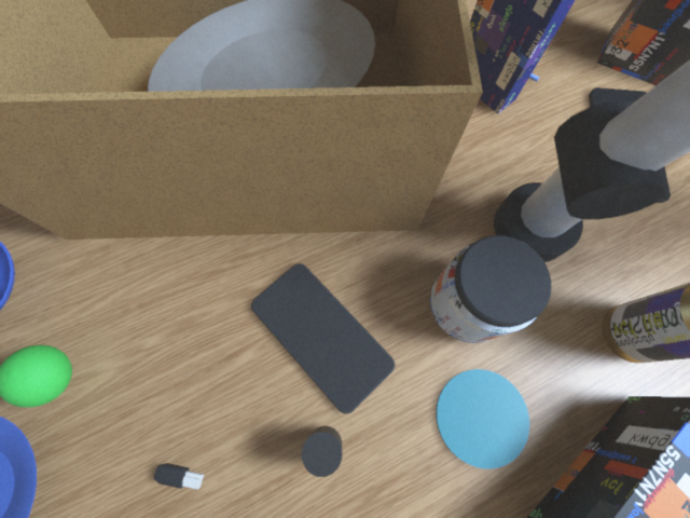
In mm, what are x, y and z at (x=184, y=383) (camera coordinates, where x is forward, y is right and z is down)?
(397, -162, 126)

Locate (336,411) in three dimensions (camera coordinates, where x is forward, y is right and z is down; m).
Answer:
(0.390, -0.008, 0.151)

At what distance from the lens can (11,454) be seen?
14.48 inches

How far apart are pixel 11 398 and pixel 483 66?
0.596m

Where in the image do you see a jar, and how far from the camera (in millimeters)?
(491, 289), 329 millimeters

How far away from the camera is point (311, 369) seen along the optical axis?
0.395 metres

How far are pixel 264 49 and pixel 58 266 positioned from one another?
329 mm

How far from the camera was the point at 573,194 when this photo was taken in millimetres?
315

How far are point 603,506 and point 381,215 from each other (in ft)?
1.001

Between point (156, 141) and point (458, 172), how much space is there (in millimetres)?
338

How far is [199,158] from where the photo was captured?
30.3 cm

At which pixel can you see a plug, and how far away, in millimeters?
[177, 476], 360 millimeters

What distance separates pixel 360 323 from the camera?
419mm

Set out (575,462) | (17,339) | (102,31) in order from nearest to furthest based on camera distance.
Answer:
1. (575,462)
2. (17,339)
3. (102,31)

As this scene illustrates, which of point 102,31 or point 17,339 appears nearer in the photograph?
point 17,339

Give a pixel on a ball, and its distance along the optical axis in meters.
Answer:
(35,376), 0.349 meters

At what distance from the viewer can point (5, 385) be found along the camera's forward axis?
0.343m

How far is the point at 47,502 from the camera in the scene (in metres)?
0.362

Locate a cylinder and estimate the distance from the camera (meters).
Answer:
[322, 451], 0.320 meters

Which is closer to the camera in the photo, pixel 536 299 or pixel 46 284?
pixel 536 299

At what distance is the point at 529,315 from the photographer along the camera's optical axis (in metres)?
0.322
